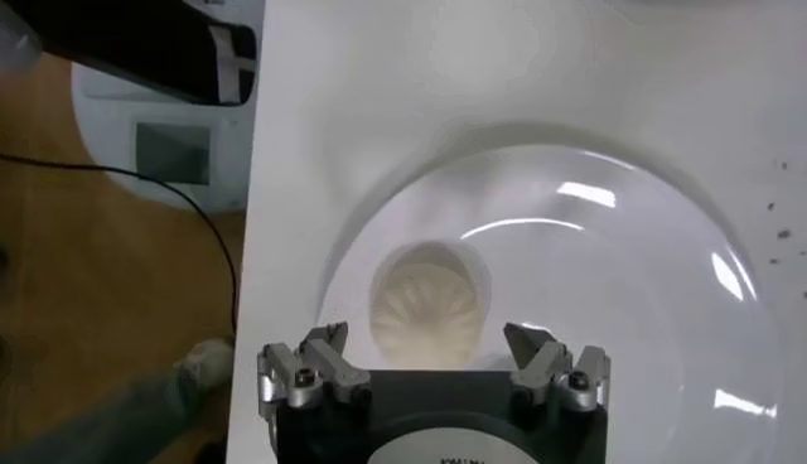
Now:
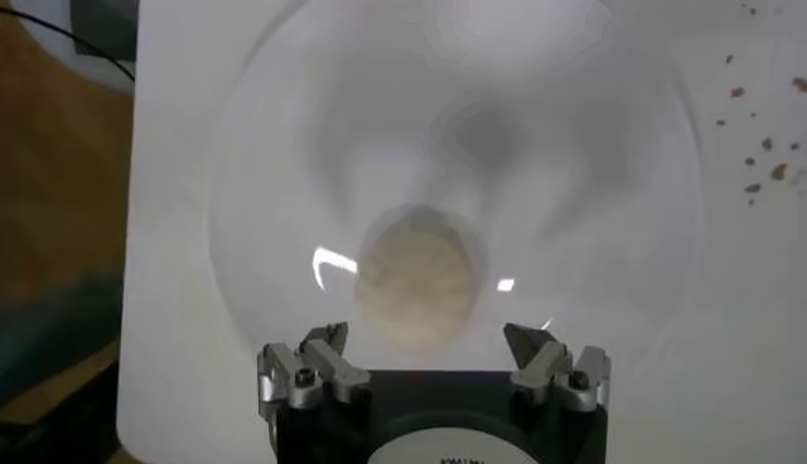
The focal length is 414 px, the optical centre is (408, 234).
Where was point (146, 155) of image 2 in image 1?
[251, 317]
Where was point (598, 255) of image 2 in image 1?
[677, 390]
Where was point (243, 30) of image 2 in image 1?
[338, 206]
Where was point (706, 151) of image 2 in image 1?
[765, 287]
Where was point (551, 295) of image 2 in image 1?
[636, 431]
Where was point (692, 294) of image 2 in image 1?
[778, 424]
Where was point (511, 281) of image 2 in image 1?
hidden
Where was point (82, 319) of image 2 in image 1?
[131, 434]
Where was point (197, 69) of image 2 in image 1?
[297, 241]
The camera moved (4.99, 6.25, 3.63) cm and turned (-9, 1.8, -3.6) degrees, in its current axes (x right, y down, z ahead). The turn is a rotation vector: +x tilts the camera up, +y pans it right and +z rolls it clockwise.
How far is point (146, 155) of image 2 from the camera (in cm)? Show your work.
Same point in image 1: (251, 317)
Lens distortion: small
Corrected for the turn = (251, 317) rotated by (9, -1.8, 3.6) degrees = (236, 241)
Shift in x = 236 − 146 = 90 px
Pixels from centre = 236 − 408 = -172 px
Depth = (focal length × move right − pixels from centre × move ahead) / shift = (414 × 4.99 − (-172) × 3.63) / 90 = (2065.86 − (-624.36)) / 90 = 2690.22 / 90 = 29.9 cm
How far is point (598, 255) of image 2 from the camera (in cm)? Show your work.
Same point in image 1: (677, 390)
Lens distortion: small
Corrected for the turn = (677, 390) rotated by (9, -1.8, 3.6) degrees = (639, 332)
Shift in y = 332 − 255 = 77 px
Pixels from centre = 332 − 234 = 98 px
Depth = (focal length × move down − pixels from centre × move ahead) / shift = (414 × 6.25 − 98 × 3.63) / 77 = (2587.5 − 355.74) / 77 = 2231.76 / 77 = 29.0 cm
